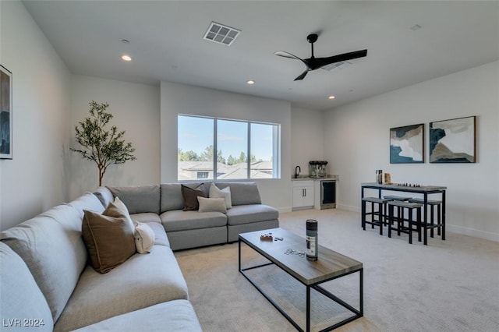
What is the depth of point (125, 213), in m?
2.242
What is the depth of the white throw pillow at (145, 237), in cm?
186.2
